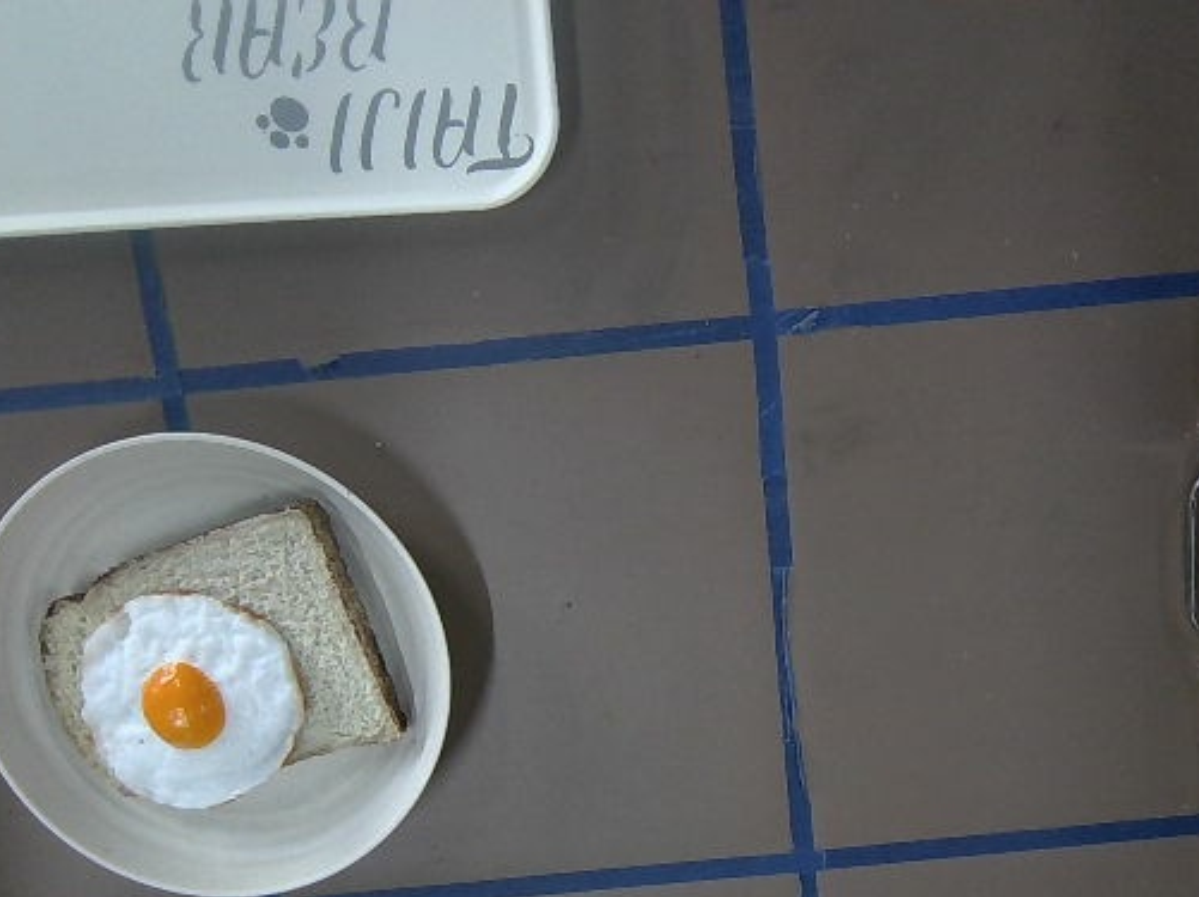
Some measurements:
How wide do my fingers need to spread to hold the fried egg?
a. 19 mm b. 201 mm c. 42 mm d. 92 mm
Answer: d.
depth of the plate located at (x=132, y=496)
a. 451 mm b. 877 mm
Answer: a.
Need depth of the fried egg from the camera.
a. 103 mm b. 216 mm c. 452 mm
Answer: c.
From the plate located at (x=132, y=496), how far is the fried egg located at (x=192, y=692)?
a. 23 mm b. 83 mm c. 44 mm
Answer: b.
